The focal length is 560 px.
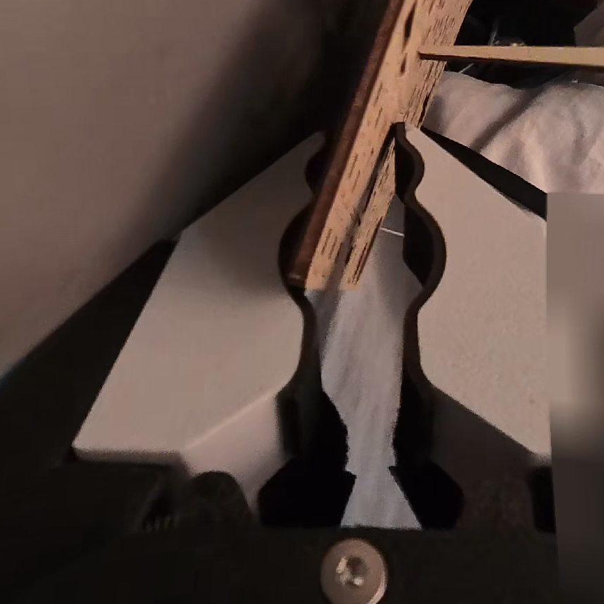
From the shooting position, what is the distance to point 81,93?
6.2 cm

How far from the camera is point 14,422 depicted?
3.01 inches

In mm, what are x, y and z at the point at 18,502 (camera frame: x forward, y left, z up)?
(70, 29, -19)

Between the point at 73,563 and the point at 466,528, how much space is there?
0.037 metres

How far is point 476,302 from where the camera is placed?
0.082 metres

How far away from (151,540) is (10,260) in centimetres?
3.4

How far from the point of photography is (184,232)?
0.100 metres

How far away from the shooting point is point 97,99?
2.55 inches

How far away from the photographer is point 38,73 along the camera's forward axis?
0.055m

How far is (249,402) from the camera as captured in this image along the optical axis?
7.4 centimetres

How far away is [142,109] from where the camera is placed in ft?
0.241

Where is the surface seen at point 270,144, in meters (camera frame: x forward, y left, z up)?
(0.122, 0.007, 0.036)

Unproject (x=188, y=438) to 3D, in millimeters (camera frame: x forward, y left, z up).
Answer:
(72, 12, -14)

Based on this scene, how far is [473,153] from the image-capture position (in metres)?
0.333
